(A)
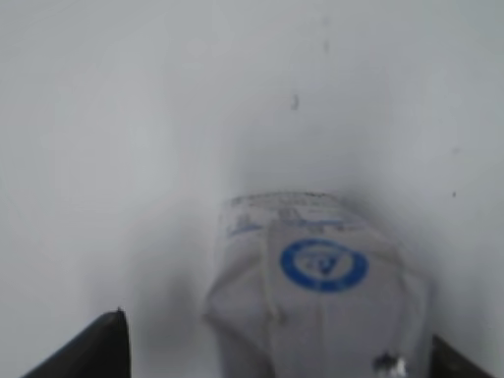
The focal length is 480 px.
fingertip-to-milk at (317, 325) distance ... 0.045 meters.
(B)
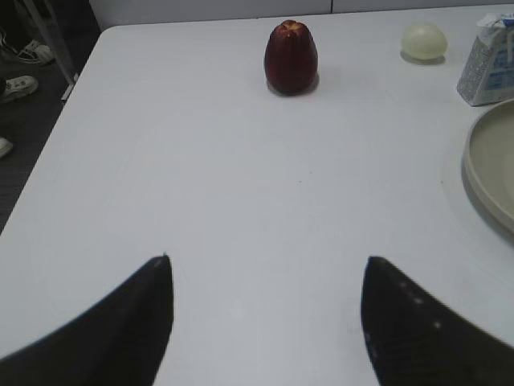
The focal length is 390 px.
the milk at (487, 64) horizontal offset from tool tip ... Right 0.234 meters.
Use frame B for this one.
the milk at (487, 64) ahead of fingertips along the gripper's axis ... 0.330 meters.
